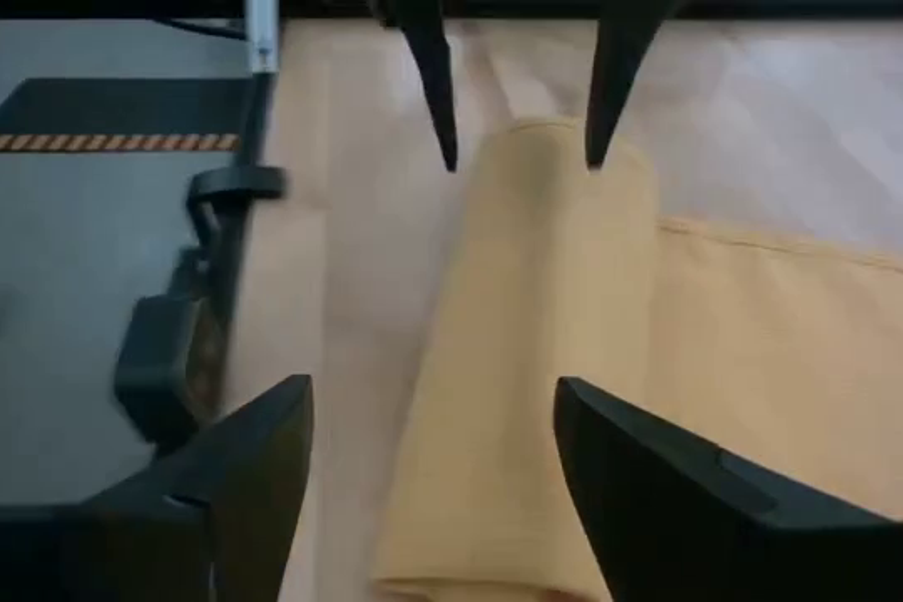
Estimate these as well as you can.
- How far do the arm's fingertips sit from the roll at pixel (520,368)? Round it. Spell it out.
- eleven centimetres
